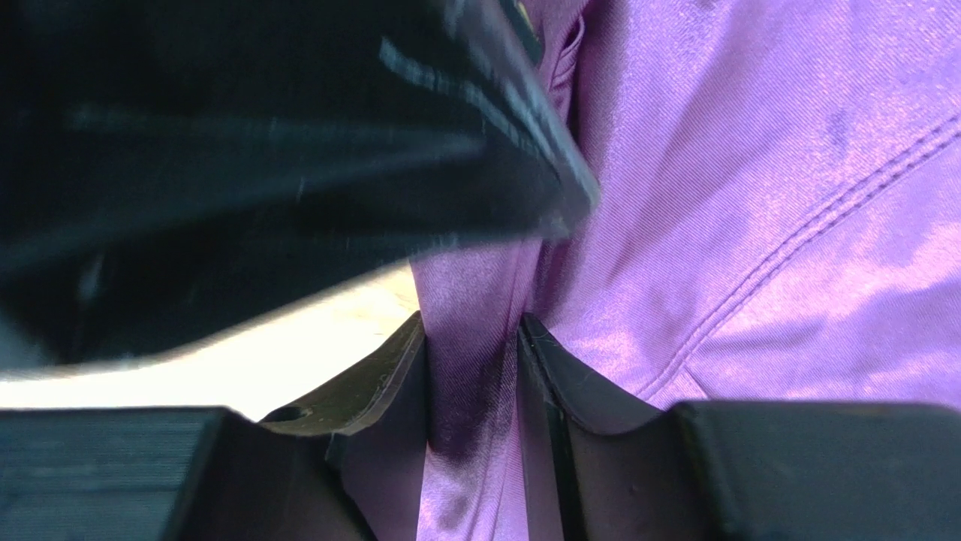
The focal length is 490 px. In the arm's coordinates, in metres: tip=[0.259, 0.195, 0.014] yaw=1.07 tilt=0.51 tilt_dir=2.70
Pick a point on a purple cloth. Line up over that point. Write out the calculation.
Purple cloth: at (752, 280)
Spot straight below the gripper: (472, 324)
Gap right in the picture ≈ 0.080 m
Gap up in the picture ≈ 0.016 m
Picture right, in the arm's axes = (cos(yaw), sin(yaw)) = (cos(1.07), sin(1.07)) = (0.480, 0.877)
Picture up, in the arm's axes = (-sin(yaw), cos(yaw)) = (-0.877, 0.480)
Move = gap right × picture right + gap up × picture up = 0.080 × (0.480, 0.877) + 0.016 × (-0.877, 0.480) = (0.024, 0.078) m
Goal = tip + move = (0.259, 0.195) + (0.024, 0.078) = (0.283, 0.273) m
Distance to move = √(0.024² + 0.078²) = 0.082 m
Lined up before the move (within 0.02 m)? 0.082 ≥ 0.02, so no
